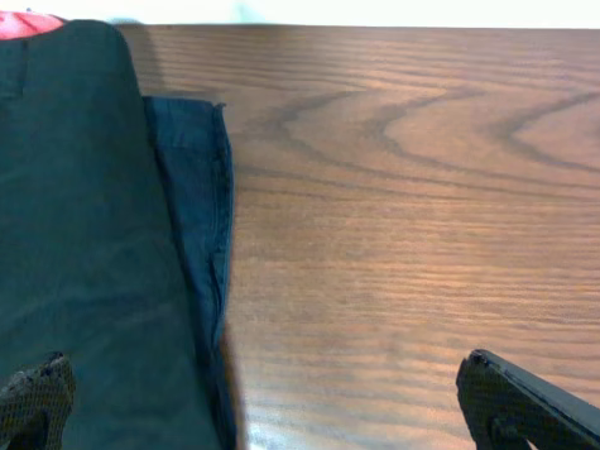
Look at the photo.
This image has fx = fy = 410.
### how far is the navy garment near (192,216) off the gripper centerline, left or right?
From here, 52 mm left.

### Would a 120 mm advance of the TCP along its approach vector fall short of the navy garment near (192,216)? Reply YES or NO.
YES.

